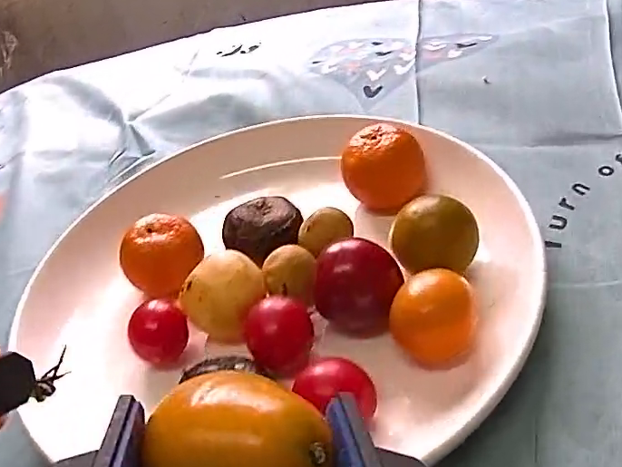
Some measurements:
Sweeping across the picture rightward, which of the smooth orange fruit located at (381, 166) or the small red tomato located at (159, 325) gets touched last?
the smooth orange fruit
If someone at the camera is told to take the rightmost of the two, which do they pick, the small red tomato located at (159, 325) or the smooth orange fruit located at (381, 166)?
the smooth orange fruit
